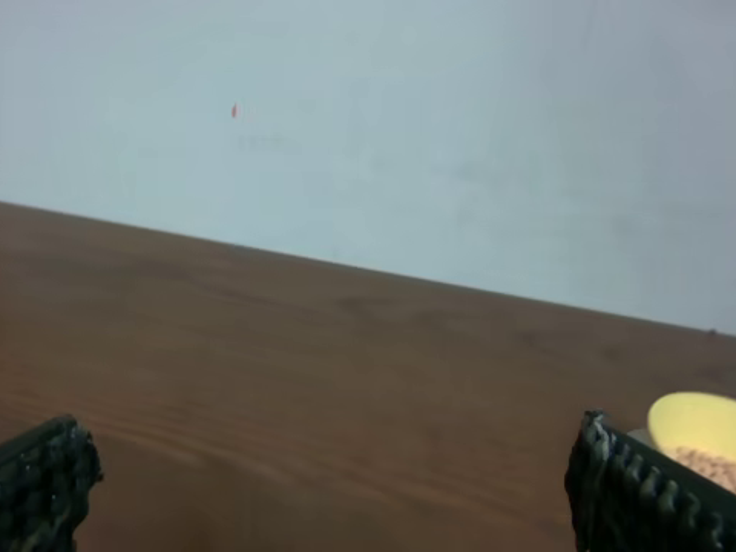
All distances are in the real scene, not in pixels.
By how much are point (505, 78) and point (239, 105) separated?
29.2 cm

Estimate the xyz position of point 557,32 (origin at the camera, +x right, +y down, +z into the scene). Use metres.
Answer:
(0.191, -0.247, 0.516)

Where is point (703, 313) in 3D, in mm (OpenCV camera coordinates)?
(411, 46, 634)

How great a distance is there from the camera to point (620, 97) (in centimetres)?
53.7

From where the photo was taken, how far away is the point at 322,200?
60.2 centimetres

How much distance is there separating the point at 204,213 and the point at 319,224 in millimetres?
147

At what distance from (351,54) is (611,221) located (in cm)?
35.1

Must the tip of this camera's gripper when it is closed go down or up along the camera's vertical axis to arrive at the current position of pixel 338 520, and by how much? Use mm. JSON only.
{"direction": "down", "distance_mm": 116}

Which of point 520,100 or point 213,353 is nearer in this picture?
point 213,353

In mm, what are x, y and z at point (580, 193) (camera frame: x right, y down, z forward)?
(240, -93, 581)

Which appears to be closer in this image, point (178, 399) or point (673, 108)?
point (178, 399)

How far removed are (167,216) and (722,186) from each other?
64.9cm

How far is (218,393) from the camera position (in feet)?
1.259

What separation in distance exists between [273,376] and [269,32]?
36.5 centimetres

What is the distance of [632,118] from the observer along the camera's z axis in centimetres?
54.5

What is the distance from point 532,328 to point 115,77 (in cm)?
55.9

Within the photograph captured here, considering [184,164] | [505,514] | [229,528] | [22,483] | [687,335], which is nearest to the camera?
[22,483]

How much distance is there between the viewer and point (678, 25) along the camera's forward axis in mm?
507

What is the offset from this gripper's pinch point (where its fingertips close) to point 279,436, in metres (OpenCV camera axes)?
(-0.057, 0.082, 0.262)

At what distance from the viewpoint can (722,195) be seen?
57.4cm

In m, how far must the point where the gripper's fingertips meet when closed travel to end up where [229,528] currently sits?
0.233

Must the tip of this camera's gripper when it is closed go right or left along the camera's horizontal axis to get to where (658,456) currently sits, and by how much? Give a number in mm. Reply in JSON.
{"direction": "right", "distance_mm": 52}

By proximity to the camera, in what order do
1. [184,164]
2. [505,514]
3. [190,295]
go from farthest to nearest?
1. [184,164]
2. [190,295]
3. [505,514]

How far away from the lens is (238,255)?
0.610 meters

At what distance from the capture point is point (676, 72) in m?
0.525

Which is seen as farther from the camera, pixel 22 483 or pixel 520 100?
pixel 520 100

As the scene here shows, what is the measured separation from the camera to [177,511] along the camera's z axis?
0.287 meters
